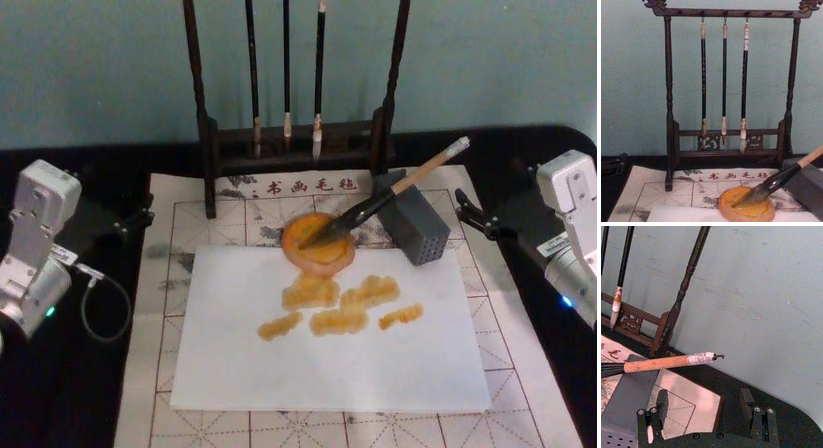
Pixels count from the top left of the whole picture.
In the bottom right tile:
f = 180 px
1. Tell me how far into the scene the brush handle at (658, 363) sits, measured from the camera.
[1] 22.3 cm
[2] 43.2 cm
1
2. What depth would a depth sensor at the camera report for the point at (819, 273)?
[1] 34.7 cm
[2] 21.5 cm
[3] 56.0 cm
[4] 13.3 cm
1
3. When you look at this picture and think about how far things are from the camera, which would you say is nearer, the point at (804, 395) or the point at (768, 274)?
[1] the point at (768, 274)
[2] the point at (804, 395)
1
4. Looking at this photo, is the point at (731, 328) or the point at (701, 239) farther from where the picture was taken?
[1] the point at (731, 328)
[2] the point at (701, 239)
1
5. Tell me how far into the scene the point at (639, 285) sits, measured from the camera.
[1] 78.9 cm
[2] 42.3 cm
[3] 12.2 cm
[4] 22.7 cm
2
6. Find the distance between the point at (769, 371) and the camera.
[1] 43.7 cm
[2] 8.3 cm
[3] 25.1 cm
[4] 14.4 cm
1
